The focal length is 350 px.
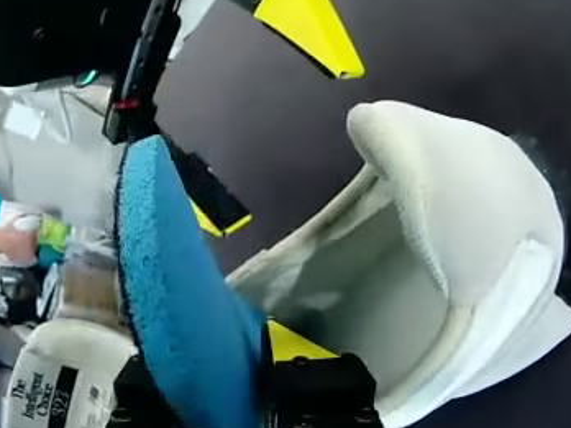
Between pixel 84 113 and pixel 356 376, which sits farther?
pixel 84 113

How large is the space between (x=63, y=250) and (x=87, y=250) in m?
0.162

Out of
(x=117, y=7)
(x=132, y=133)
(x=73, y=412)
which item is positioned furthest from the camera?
(x=132, y=133)

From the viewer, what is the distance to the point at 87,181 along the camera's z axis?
0.771 m

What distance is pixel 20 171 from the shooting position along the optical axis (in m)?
0.650

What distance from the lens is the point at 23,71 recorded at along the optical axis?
0.114 meters

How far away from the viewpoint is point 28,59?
0.366 ft

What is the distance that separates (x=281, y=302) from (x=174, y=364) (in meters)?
0.079

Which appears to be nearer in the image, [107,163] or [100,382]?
[100,382]

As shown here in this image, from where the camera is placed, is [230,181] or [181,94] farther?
[181,94]

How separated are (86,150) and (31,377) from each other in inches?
31.28

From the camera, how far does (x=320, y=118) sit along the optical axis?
27.4 cm

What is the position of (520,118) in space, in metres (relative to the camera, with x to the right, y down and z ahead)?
(0.126, -0.047, 0.147)

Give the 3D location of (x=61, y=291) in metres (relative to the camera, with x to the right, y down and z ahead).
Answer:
(-1.274, 0.467, 1.655)

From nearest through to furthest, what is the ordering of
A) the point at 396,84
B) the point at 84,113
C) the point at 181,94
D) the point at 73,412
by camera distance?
the point at 73,412 → the point at 396,84 → the point at 181,94 → the point at 84,113

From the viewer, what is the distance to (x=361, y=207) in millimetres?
113

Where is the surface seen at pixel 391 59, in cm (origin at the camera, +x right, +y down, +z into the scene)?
(8.1, -11.2, 22.9)

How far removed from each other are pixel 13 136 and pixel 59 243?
1.367 metres

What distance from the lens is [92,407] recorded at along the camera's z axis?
0.111m

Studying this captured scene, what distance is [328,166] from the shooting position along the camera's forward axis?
0.253 metres

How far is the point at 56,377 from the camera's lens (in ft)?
0.344

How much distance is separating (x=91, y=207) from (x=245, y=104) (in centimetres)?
62.5

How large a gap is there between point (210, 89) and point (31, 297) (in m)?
2.180
